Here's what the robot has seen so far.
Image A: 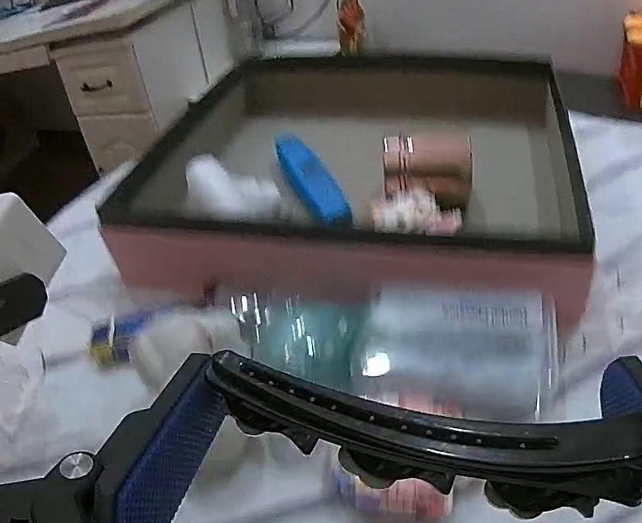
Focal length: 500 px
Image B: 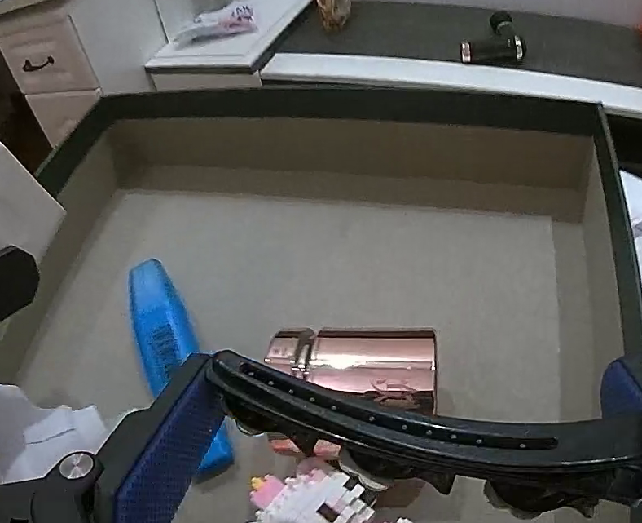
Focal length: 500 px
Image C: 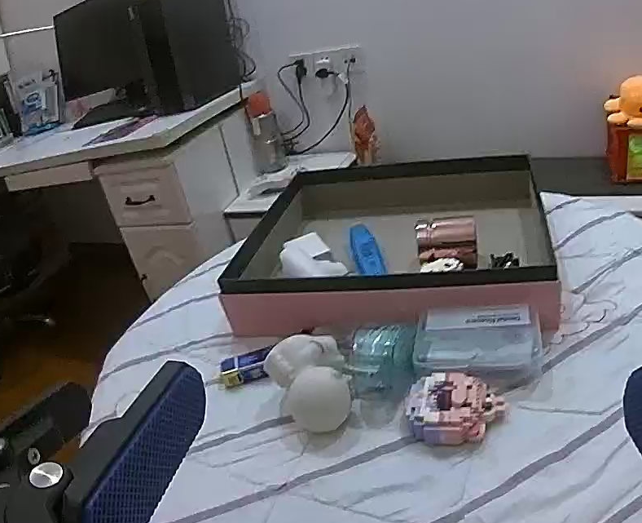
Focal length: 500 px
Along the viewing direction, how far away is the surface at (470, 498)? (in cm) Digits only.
25.8
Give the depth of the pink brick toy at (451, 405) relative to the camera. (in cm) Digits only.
30.0
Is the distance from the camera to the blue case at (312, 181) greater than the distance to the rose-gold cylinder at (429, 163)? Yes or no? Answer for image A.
yes
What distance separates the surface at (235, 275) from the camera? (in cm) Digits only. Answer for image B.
24.0
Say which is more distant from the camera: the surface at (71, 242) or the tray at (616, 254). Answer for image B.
surface at (71, 242)
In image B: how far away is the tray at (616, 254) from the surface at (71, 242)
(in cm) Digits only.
27.1
